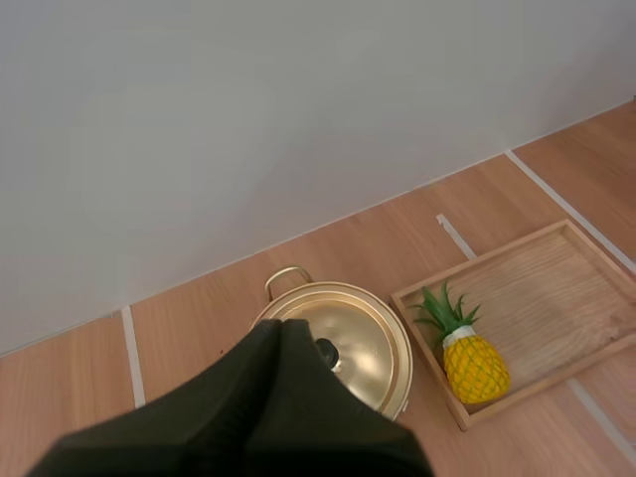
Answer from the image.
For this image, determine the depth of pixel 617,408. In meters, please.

Roughly 0.393 meters.

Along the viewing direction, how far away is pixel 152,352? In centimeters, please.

Maybe 48.2 centimeters.

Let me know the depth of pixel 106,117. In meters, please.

It's about 0.312 meters away.

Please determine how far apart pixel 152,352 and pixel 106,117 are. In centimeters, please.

Straight line: 29.8 centimeters.

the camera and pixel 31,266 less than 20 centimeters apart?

No

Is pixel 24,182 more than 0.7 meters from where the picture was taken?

No

